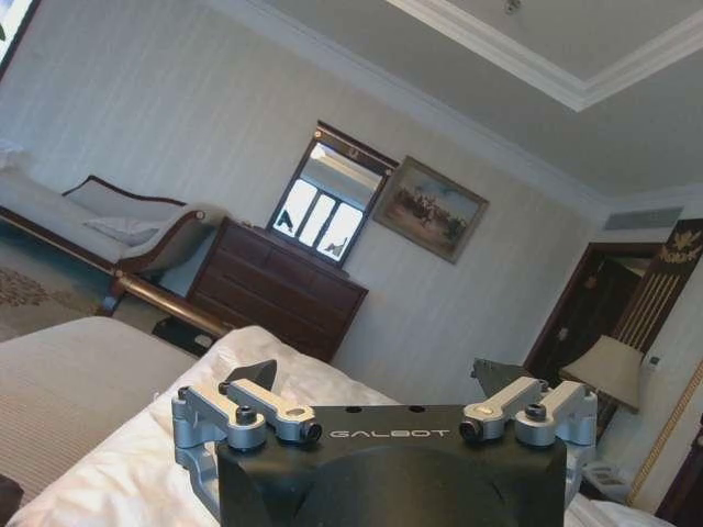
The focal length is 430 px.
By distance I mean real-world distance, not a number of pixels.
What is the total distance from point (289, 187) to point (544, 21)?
2115mm

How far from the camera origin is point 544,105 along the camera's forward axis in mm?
2886

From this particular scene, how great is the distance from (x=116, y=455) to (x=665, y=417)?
105.40 inches

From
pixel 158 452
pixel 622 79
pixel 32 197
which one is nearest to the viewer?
pixel 158 452

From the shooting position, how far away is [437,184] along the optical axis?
12.160 ft

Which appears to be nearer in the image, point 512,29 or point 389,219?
point 512,29

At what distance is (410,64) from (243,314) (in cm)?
225.0

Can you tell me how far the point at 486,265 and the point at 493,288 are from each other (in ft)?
0.710

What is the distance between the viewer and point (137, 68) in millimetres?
3481

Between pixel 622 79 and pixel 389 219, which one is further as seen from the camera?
pixel 389 219

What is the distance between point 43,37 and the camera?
3.411m

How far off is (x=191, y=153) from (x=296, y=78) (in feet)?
3.482

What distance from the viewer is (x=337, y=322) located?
3246mm

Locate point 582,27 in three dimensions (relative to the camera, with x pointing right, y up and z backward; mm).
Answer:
(1204, 1266, -2247)

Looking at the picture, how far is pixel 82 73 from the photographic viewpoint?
3.452 m

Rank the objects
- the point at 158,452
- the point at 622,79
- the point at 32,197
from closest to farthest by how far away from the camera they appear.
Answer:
the point at 158,452, the point at 622,79, the point at 32,197

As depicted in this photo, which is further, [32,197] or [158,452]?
[32,197]

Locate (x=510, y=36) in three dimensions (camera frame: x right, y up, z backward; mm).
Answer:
(950, 1406, -2594)

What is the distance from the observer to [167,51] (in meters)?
3.489

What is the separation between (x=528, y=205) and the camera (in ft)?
12.376

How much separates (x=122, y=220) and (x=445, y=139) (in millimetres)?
2611

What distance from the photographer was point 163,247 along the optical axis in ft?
9.439

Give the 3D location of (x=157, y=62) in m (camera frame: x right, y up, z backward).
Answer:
(-1.586, 1.686, -3.489)
